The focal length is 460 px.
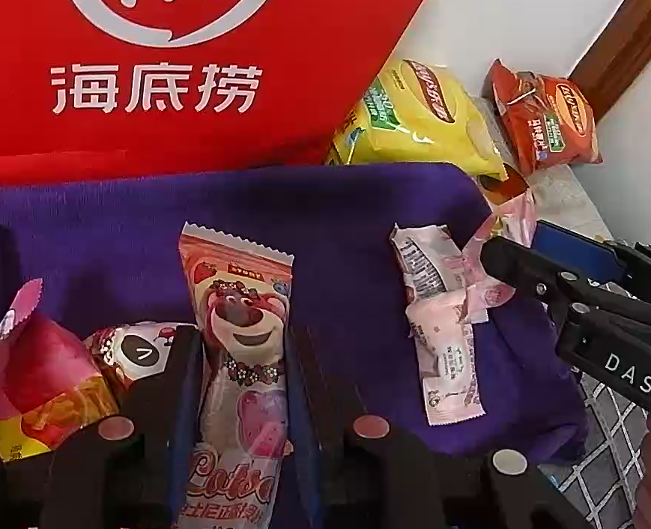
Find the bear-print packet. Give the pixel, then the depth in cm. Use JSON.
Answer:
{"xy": [237, 363], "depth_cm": 10.6}

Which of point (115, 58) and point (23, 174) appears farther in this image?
point (23, 174)

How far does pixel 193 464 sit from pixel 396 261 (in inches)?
8.55

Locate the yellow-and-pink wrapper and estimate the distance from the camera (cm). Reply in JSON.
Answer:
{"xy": [16, 399], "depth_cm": 11.4}

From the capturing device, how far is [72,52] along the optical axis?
0.476 ft

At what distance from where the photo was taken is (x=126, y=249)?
0.224 m

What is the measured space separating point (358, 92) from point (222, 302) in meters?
0.155

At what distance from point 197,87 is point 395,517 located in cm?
18.5

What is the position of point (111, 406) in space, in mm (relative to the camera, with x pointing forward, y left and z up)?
(139, 70, -50)

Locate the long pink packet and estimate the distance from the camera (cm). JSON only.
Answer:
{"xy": [442, 346], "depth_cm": 24.9}

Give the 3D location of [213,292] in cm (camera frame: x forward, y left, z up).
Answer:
(11.9, 2.9, -0.8)

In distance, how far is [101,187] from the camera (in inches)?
8.02

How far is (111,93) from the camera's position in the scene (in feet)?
0.562

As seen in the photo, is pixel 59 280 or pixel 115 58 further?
pixel 59 280

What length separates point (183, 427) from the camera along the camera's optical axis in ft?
0.267

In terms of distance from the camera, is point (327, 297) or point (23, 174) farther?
point (327, 297)

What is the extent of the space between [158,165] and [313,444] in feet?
0.607

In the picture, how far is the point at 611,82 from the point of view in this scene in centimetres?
50.2

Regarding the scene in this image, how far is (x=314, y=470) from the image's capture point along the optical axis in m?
0.073

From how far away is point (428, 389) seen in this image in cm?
24.3
